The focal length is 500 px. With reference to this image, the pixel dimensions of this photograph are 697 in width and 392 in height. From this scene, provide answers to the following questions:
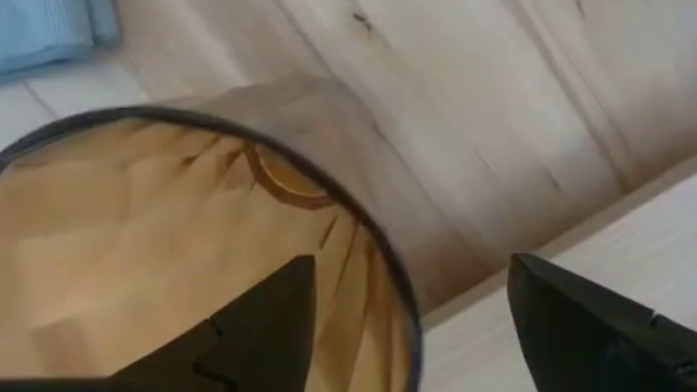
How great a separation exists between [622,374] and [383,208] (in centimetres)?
18.5

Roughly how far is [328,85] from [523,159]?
0.099 metres

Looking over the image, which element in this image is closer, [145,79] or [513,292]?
[513,292]

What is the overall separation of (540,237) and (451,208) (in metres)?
0.047

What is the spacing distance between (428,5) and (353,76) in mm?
45

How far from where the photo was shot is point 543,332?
8.8 centimetres

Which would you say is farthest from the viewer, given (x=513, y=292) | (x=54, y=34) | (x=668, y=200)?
(x=54, y=34)

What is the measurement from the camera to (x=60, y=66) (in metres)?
0.239

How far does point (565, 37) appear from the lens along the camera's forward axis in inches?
8.40

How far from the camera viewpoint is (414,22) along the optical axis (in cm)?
21.7

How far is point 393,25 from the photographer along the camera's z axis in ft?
0.718

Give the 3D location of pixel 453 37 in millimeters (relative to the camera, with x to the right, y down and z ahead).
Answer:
(47, -70, 218)

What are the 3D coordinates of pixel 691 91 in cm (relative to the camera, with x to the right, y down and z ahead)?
(15.4, -4.7, 21.5)

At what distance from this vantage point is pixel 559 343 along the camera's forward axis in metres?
0.083

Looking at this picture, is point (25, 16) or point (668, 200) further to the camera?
point (25, 16)

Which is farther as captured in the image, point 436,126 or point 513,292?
point 436,126

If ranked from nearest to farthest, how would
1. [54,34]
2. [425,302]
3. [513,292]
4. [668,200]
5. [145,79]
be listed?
[513,292] < [668,200] < [54,34] < [145,79] < [425,302]

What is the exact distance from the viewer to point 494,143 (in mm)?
232

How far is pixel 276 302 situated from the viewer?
8.1 centimetres

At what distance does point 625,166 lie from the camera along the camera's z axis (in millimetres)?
229

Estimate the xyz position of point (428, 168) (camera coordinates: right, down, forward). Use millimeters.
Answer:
(39, -13, 239)

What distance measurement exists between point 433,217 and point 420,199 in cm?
1.2

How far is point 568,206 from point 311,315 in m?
0.182
